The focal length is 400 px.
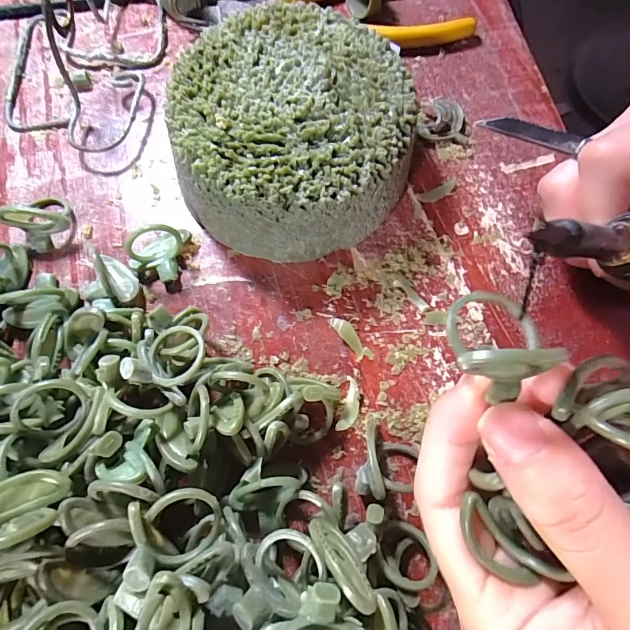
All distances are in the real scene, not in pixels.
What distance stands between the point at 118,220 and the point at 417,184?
146 millimetres

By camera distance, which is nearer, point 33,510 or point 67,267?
point 33,510

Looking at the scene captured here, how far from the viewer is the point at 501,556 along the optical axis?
0.384ft

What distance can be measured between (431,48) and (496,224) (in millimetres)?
108

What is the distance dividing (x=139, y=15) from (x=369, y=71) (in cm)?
15.2

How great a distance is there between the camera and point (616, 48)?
44.09 inches

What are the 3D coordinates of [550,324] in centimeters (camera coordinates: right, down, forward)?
(10.4, 0.4, 18.1)

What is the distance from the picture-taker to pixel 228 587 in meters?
0.123

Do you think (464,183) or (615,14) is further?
(615,14)

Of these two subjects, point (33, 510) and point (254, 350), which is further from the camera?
point (254, 350)

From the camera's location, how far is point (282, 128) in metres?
0.149

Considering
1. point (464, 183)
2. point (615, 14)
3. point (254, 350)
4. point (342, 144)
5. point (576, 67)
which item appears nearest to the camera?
point (342, 144)

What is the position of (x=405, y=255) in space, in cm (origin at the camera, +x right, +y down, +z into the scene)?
(4.2, -2.8, 18.5)

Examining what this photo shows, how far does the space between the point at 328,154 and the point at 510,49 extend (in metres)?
0.155

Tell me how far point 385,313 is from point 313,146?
77 mm

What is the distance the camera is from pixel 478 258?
0.616ft

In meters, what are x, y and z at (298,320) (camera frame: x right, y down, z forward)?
(-0.007, 0.002, 0.177)

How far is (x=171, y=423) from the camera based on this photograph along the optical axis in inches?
5.73

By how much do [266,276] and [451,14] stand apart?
19.2 cm

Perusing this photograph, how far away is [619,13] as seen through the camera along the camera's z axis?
4.155ft

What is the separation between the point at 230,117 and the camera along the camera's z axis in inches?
5.84

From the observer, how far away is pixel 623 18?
1.261 m

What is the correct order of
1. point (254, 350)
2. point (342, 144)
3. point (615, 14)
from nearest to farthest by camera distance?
point (342, 144), point (254, 350), point (615, 14)
